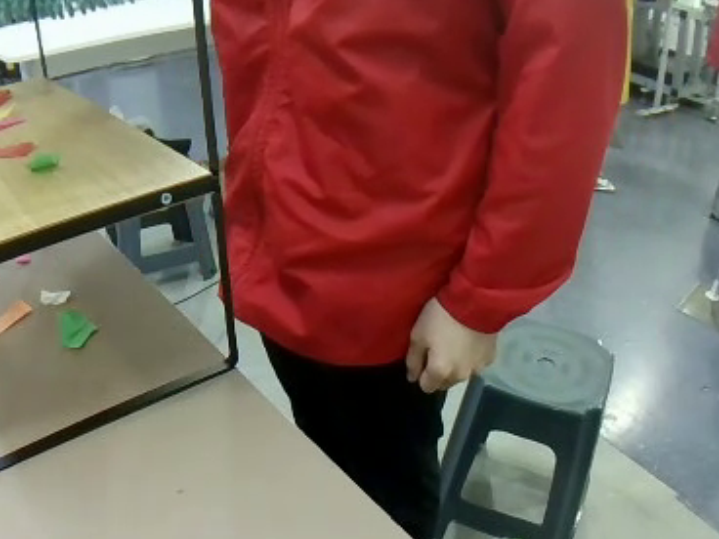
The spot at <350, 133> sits 0.599 m from the camera.
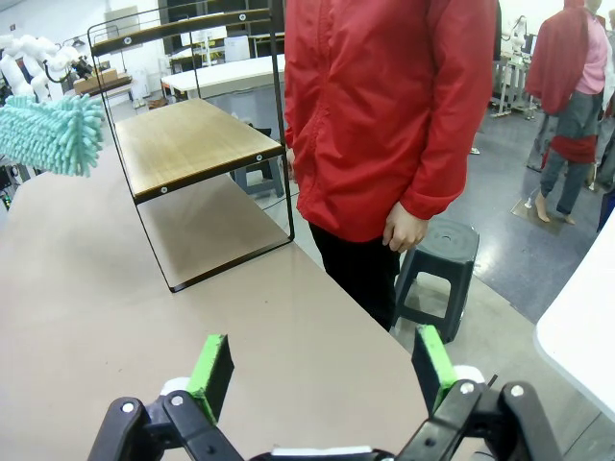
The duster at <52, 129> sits 0.353 m from the camera.
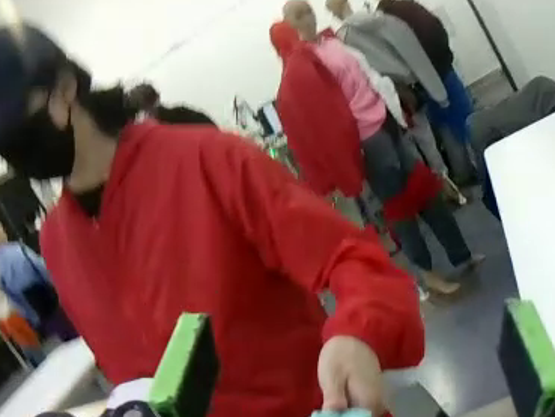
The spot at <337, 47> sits 2.480 m from the camera.
